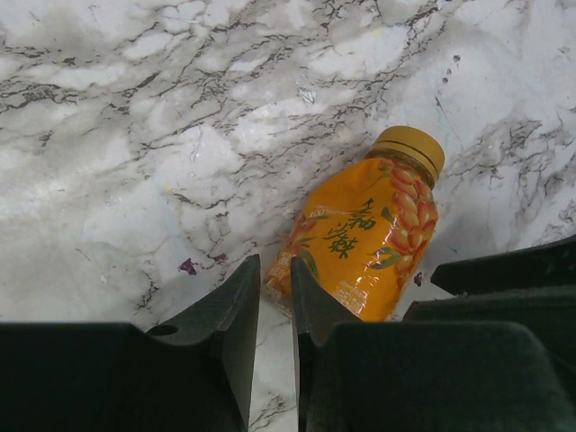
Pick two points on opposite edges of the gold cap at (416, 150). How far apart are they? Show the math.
Actual span ≈ 3.5 cm
Edge pixels: (383, 133), (443, 164)
Span in pixels = √((443 − 383)² + (164 − 133)²) = 68 px
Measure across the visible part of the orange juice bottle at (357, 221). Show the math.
Actual span ≈ 6.1 cm
Edge pixels: (310, 196), (421, 256)
Span in pixels = √((421 − 310)² + (256 − 196)²) = 126 px
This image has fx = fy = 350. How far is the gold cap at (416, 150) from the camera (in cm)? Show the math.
Distance = focal length × actual span / span in pixels = 350 × 3.5 / 68 = 18.0 cm
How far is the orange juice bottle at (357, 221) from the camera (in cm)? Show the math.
Distance = focal length × actual span / span in pixels = 350 × 6.1 / 126 = 16.9 cm
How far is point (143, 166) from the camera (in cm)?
17.0
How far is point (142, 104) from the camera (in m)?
0.168
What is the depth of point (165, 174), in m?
0.173
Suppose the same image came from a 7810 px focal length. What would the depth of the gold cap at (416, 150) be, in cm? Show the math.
Distance = focal length × actual span / span in pixels = 7810 × 3.5 / 68 = 402.0 cm
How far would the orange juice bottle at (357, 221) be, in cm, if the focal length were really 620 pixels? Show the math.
Distance = focal length × actual span / span in pixels = 620 × 6.1 / 126 = 30.0 cm
